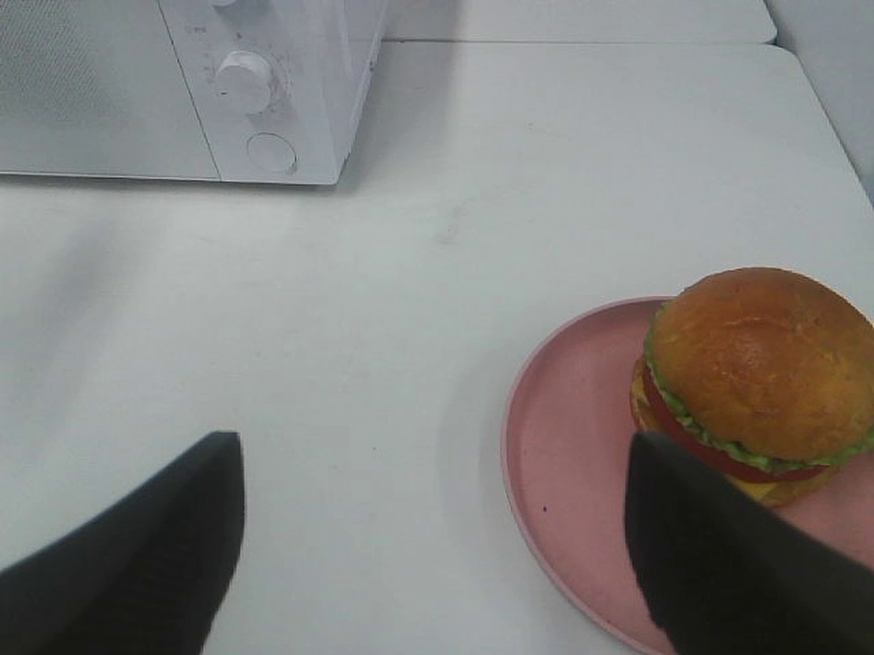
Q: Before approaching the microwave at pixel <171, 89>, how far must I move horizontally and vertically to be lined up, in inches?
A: 6.9 inches left, then 1.6 inches up.
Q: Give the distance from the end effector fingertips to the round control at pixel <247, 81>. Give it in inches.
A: 15.2 inches.
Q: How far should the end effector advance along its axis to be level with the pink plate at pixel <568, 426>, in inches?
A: 9.5 inches.
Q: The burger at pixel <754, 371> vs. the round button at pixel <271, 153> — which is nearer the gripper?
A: The burger.
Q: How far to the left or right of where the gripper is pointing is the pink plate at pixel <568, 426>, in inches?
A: 3.2 inches right.
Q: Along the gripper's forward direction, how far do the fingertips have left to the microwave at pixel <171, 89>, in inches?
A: 15.7 inches.
